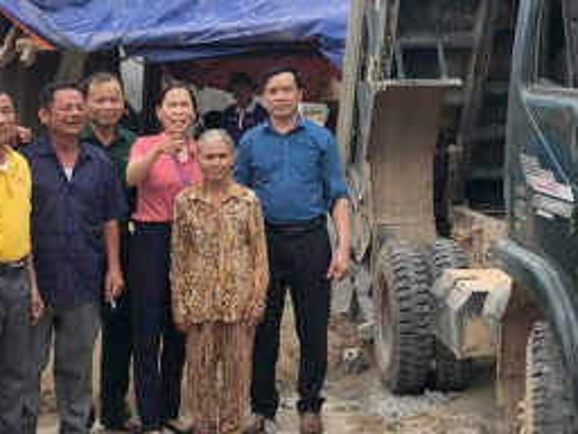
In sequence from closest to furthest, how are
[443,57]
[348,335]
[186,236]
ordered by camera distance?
[186,236], [443,57], [348,335]

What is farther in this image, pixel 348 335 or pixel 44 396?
pixel 348 335

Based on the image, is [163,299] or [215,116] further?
[215,116]

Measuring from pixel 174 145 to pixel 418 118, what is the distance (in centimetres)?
168

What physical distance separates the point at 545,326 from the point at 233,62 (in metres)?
7.81

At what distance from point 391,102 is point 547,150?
2.43 meters

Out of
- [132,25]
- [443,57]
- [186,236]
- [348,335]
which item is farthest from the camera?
[132,25]

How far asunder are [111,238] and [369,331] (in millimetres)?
2487

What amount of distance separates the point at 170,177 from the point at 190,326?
718 millimetres

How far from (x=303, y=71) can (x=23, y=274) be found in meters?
6.70

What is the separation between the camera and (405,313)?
6628mm

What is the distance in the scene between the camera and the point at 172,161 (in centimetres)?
596

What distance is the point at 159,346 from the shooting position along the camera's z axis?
616cm

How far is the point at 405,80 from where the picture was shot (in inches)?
263

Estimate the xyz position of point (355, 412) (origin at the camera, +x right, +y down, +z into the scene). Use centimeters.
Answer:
(36, 104, 667)

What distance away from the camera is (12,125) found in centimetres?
511

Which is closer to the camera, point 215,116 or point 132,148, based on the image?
point 132,148

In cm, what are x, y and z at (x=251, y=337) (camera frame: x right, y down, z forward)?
(-17, 57, 596)

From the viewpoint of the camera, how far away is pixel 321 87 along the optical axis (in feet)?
38.5

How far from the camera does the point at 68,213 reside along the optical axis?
5557 millimetres

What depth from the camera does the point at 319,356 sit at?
6.29 metres

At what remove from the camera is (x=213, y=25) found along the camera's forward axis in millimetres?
10722

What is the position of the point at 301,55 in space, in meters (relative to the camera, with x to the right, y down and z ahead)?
(0.11, -1.52, 11.44)
